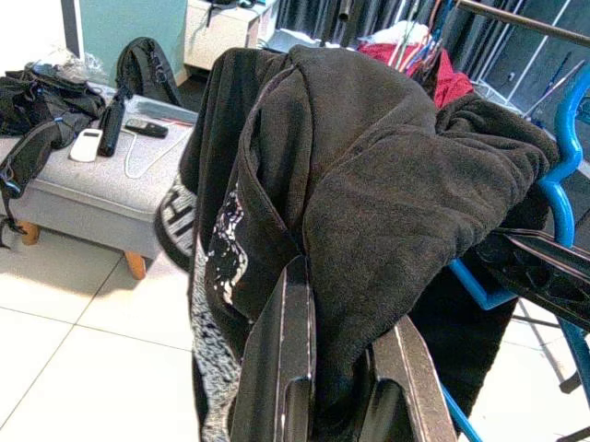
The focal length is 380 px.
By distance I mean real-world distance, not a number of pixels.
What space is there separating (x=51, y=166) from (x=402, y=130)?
91.3 centimetres

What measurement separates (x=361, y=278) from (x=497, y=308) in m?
0.128

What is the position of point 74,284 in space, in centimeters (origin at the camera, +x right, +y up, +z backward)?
(-59.8, -17.4, -99.4)

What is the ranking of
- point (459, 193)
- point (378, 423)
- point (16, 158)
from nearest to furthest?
point (378, 423) → point (459, 193) → point (16, 158)

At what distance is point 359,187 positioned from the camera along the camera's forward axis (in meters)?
0.093

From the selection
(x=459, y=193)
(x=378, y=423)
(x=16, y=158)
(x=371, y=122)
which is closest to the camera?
(x=378, y=423)

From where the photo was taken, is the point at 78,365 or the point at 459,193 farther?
the point at 78,365

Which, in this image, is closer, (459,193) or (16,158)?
(459,193)

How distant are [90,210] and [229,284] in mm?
847

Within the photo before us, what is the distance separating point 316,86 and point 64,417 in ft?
3.001

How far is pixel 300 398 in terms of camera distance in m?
0.061

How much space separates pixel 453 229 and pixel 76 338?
1022mm

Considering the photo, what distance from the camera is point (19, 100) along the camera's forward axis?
2.673 feet

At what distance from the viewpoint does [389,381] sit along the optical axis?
65 millimetres

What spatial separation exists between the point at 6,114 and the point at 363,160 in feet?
3.277

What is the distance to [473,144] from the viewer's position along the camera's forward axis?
116 millimetres

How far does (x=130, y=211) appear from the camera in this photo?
0.832 metres

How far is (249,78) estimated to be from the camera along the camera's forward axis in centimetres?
18.8

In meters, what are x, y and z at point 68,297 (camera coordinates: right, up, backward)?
(-0.592, -0.204, -0.960)

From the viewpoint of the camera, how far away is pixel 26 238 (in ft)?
3.353

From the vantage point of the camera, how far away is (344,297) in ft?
0.241

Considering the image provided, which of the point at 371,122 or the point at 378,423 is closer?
the point at 378,423

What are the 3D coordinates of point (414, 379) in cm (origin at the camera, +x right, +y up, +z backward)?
(2.0, -2.8, -6.5)
